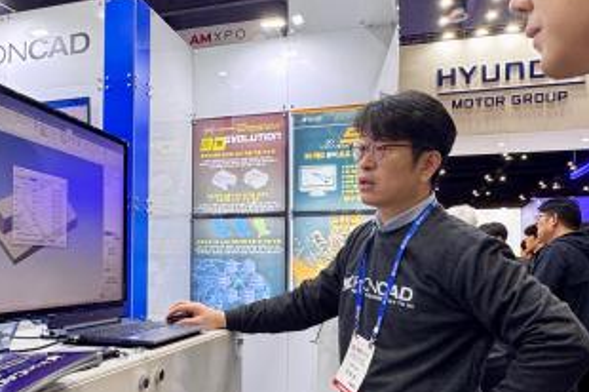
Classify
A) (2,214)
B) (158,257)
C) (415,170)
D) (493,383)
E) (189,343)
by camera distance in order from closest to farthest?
(2,214) → (189,343) → (415,170) → (493,383) → (158,257)

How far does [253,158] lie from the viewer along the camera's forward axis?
14.1 feet

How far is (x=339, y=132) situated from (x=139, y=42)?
1.50 metres

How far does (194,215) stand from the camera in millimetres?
4420

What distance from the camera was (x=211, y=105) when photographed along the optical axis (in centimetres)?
443

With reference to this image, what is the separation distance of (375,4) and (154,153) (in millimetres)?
1721

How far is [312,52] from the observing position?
13.7ft

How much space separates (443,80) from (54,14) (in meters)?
5.04

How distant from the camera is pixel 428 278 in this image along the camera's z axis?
129cm

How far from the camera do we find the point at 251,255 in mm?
4276

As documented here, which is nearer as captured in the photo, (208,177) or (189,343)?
(189,343)

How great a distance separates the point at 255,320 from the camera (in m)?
1.51

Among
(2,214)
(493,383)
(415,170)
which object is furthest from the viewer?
(493,383)

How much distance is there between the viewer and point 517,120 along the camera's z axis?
7252 mm

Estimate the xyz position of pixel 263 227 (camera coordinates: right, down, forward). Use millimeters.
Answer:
(-245, 239, 4273)

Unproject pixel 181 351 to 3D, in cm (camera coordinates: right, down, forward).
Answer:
(-23, 32, 115)

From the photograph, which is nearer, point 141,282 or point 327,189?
point 141,282

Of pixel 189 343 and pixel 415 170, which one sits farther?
pixel 415 170

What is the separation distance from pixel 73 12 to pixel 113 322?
8.19 ft

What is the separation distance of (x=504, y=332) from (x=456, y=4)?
8.01 metres

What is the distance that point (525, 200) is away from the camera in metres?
23.8

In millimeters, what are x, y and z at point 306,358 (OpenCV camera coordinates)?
(75, 1142, 4019)

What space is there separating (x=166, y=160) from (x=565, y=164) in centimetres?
1728
